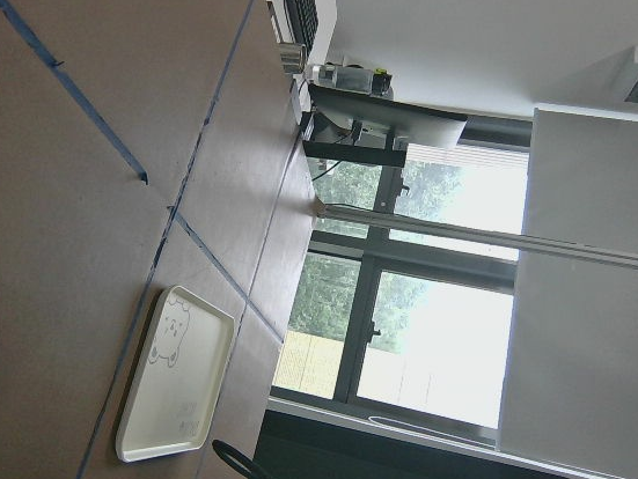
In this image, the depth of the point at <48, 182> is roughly 0.440 metres.
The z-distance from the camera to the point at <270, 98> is 0.978 metres.
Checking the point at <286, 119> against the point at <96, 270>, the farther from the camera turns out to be the point at <286, 119>.
